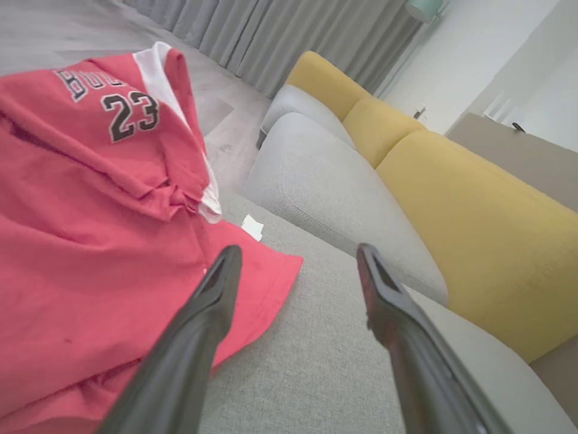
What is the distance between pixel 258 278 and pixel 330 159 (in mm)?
767

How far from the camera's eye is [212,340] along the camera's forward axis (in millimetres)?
75

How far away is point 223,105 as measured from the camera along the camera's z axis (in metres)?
2.131

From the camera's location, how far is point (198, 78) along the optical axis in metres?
2.323

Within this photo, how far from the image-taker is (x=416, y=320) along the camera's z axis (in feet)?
0.239

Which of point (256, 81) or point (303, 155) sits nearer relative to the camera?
point (303, 155)

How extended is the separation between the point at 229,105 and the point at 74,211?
225.6 centimetres

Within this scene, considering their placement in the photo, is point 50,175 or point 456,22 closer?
point 50,175

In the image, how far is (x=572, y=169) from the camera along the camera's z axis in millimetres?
1003

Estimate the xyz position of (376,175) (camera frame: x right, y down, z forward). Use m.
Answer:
(0.398, -0.190, 1.340)

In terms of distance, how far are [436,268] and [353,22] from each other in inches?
126.37

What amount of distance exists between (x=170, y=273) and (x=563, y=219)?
0.901m

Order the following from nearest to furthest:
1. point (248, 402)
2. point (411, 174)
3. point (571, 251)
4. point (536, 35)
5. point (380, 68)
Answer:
point (248, 402) → point (571, 251) → point (411, 174) → point (536, 35) → point (380, 68)

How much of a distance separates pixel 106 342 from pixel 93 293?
27 millimetres

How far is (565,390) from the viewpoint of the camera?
71.1 centimetres

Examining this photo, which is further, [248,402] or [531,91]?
[531,91]

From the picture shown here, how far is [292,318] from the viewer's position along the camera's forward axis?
0.266 m

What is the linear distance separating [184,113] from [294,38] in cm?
346.7

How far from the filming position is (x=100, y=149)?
7.27 inches

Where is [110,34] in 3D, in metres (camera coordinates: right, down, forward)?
(-1.142, -1.169, 1.916)

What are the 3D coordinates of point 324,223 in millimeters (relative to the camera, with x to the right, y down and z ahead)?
(78, 14, 636)

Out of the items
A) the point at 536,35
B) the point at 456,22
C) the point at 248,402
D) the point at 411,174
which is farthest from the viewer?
the point at 456,22

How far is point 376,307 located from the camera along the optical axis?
0.274 ft
